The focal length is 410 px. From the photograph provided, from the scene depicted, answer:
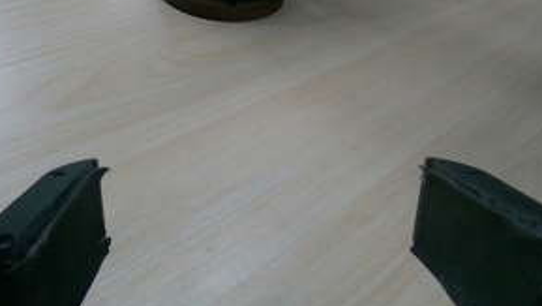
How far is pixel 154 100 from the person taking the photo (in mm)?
224

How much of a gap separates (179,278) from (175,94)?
115 mm

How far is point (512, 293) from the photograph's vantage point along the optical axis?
0.08 meters

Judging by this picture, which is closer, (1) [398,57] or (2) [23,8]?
(2) [23,8]

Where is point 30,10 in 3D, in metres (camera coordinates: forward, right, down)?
(0.265, -0.166, -0.099)

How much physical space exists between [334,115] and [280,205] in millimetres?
81

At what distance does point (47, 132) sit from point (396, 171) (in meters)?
0.18

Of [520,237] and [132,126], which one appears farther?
[132,126]

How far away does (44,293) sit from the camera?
6.4 centimetres

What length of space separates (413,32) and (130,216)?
0.28 m

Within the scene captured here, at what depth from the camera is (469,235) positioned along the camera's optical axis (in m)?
0.09

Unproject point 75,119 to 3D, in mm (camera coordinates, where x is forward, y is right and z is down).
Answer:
(201, -101, -18)

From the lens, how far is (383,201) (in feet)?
0.68

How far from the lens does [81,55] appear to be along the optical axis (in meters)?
0.24

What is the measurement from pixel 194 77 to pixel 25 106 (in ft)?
0.31

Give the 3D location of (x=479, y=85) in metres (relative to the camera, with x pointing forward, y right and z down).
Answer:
(0.306, 0.147, -0.048)

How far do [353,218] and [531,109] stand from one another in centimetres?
18.1

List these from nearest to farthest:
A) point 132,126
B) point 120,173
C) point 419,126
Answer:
point 120,173
point 132,126
point 419,126

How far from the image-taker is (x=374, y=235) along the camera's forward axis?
7.46 inches

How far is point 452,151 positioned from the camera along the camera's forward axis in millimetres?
245

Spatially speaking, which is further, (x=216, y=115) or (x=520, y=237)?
(x=216, y=115)

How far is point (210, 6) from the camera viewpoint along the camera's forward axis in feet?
0.96

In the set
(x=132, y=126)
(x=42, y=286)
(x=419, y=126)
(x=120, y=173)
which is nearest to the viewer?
(x=42, y=286)
